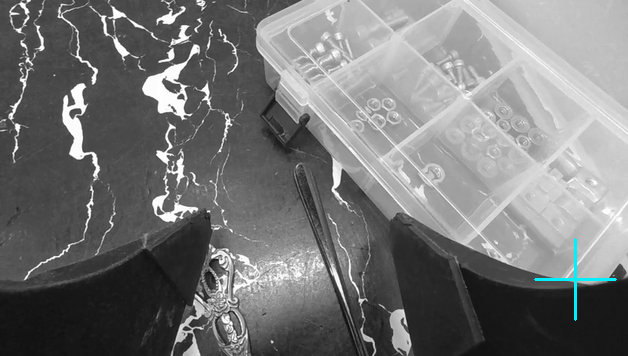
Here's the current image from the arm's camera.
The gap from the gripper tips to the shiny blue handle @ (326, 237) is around 30 millimeters.
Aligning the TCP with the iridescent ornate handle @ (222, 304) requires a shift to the left.
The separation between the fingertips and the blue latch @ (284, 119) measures 62 millimeters.
